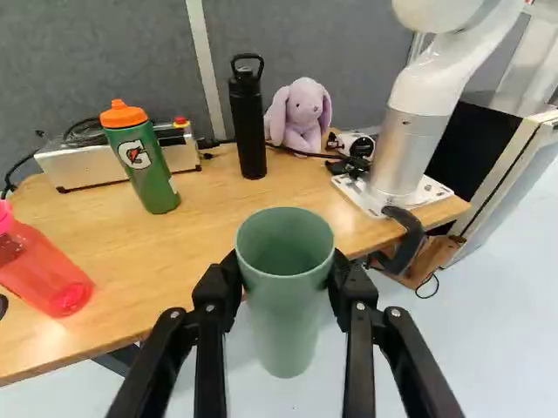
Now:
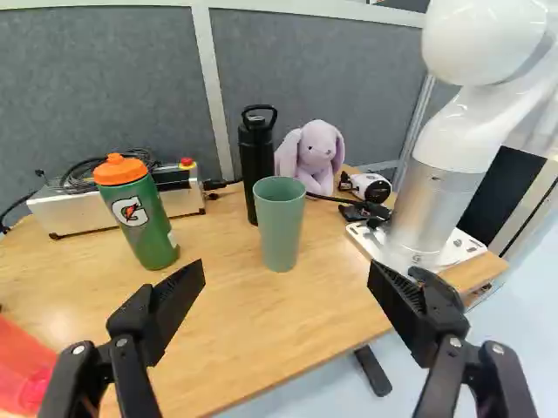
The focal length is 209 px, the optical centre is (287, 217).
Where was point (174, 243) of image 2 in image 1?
[175, 189]
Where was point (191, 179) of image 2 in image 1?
[186, 135]
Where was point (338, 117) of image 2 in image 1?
[328, 80]
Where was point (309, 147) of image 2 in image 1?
[297, 104]
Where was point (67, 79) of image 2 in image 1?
[61, 38]
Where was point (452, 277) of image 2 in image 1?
[420, 213]
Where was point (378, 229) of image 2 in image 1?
[359, 179]
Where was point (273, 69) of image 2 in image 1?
[261, 27]
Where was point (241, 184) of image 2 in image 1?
[233, 144]
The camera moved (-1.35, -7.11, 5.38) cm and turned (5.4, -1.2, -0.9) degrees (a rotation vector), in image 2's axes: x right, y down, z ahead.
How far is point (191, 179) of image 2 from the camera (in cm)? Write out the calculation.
Same point in image 1: (186, 135)
Lens distortion: small
Without the rotation = (186, 135) rotated by (-5.4, 1.2, 0.9) degrees = (196, 156)
Shift in y = 156 - 179 = -23 px
Pixels from centre = 156 - 217 = -61 px
Depth = (focal length * move down - pixels from centre * move ahead) / shift = (209 * (-7.11) - (-61) * 5.38) / (-23) = (-1485.99 - (-328.18)) / (-23) = -1157.81 / (-23) = 50.3 cm
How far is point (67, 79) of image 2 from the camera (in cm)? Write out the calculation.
Same point in image 1: (61, 38)
Lens distortion: too large to triangulate
Estimated depth ~ 46.9 cm
